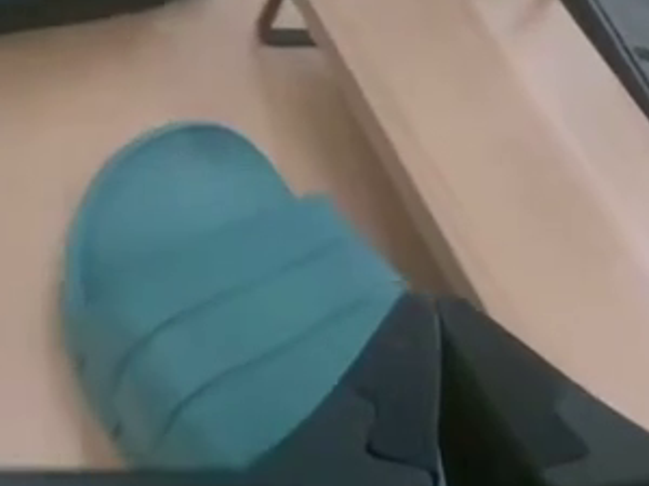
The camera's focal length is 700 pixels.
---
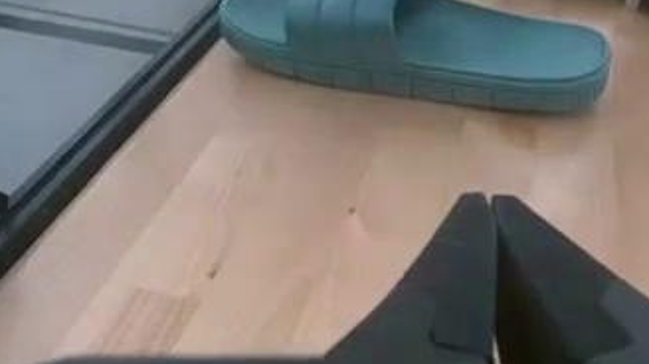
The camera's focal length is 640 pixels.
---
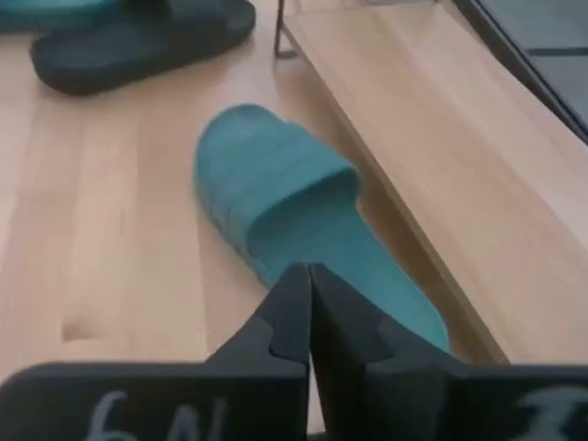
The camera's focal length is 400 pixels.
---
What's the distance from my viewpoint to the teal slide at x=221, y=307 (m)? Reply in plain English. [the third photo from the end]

0.217 m from the camera.

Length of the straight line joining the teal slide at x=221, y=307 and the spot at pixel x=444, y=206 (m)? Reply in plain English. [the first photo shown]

It comes to 0.118 m.

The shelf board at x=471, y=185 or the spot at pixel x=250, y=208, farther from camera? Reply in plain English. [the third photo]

The shelf board at x=471, y=185 is further away.

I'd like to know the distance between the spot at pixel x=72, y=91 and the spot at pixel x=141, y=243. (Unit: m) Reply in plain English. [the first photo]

Straight line: 0.097 m.

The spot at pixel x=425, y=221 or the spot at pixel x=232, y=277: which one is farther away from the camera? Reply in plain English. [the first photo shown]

The spot at pixel x=425, y=221 is deeper.

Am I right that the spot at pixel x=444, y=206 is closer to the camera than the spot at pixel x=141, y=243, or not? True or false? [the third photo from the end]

false

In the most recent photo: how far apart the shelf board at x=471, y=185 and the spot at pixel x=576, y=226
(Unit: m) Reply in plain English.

~0.081 m

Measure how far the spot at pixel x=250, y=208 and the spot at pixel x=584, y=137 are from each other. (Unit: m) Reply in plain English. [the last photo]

Looks like 0.355 m.

